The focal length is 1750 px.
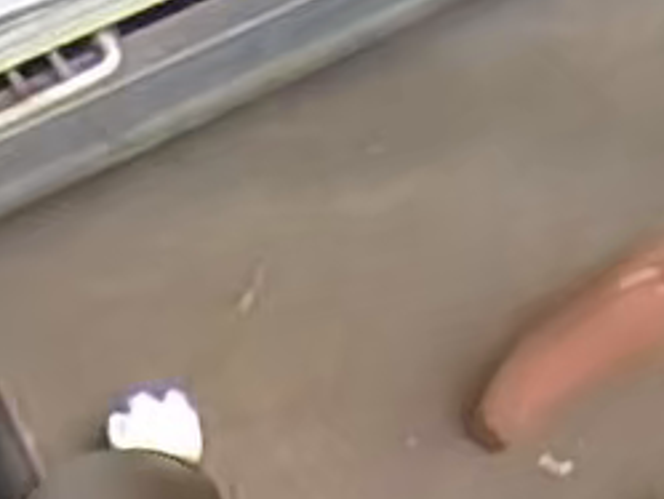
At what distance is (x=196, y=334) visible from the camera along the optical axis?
1.063 m

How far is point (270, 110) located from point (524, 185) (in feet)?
0.595

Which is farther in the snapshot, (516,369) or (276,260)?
(276,260)

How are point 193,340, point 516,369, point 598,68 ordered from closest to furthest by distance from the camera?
point 516,369 → point 193,340 → point 598,68

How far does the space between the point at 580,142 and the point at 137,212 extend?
289 mm

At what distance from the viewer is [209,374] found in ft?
3.436

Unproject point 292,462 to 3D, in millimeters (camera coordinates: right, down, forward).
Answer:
(-23, 122, 998)

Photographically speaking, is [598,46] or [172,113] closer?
[172,113]

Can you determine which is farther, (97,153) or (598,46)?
(598,46)

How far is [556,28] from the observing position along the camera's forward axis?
120.0 cm

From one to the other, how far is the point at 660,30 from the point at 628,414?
33.0 cm

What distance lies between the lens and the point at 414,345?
1.041 metres

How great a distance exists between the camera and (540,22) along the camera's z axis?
3.912 ft

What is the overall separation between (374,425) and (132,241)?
0.208m

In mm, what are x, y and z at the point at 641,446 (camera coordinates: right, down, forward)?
(169, 108, 946)

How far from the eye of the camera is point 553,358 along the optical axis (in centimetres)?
96.7

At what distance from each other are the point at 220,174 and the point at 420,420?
0.241 meters

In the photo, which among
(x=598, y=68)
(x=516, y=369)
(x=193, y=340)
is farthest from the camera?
(x=598, y=68)

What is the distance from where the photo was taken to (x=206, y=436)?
1002 millimetres

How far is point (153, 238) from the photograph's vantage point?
43.77 inches

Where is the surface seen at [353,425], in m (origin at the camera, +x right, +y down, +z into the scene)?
(0.012, 0.102, 1.012)

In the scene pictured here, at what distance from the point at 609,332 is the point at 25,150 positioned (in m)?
0.338

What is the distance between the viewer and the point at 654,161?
3.628 ft
